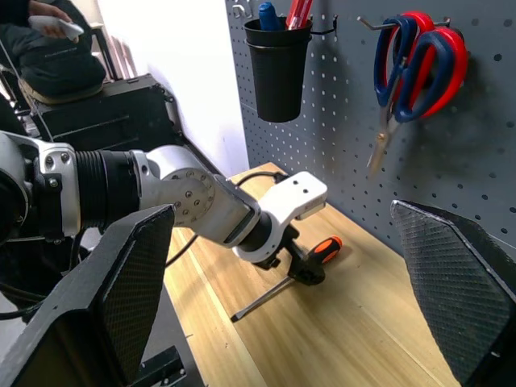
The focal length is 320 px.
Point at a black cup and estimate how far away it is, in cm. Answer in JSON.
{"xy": [278, 52], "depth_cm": 36.9}
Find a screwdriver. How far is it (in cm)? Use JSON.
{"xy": [328, 247], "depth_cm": 44.4}
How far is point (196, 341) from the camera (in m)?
0.37
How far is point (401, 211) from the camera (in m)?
0.10
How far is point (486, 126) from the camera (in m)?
0.28
